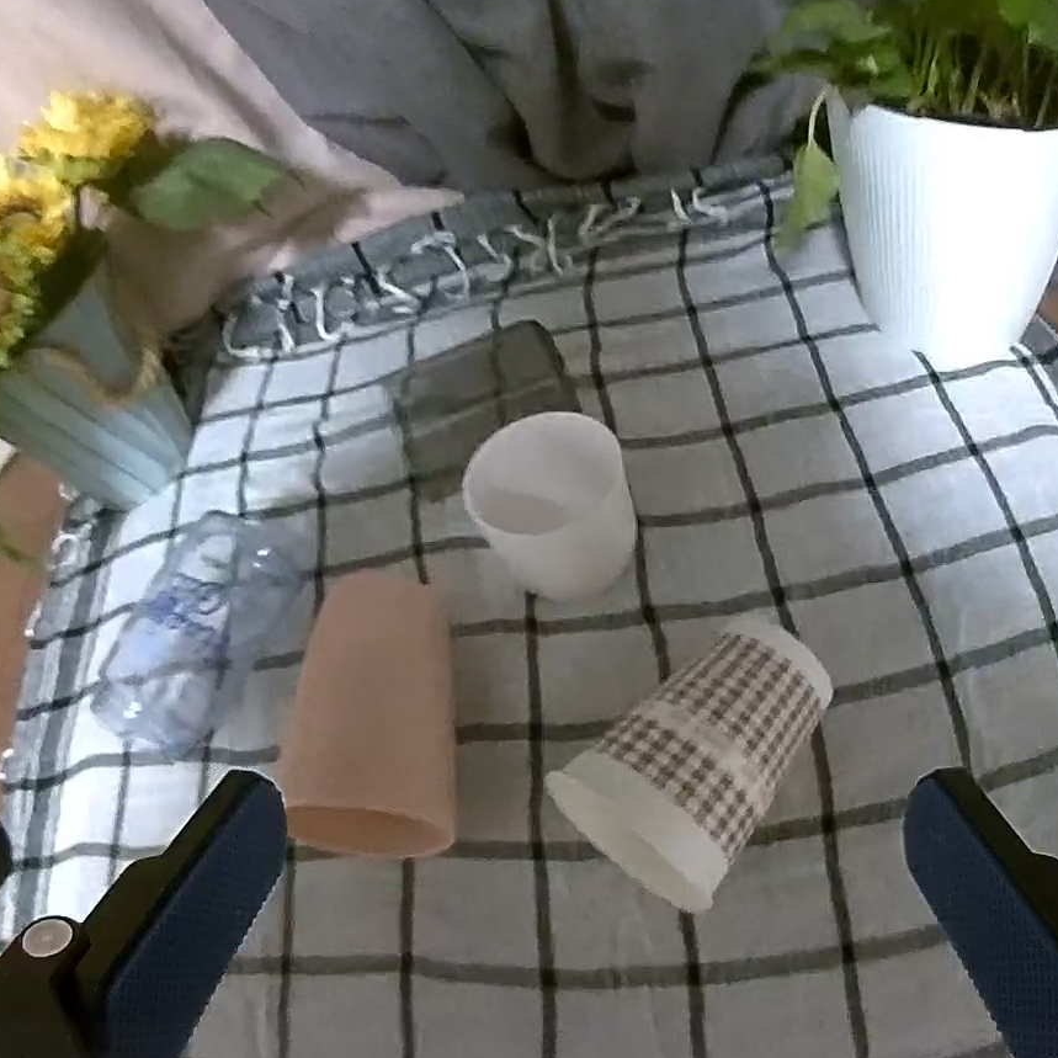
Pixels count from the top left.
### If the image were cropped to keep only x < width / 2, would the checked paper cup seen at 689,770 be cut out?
yes

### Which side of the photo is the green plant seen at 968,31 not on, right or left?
left

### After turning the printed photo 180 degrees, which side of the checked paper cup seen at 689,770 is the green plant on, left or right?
left

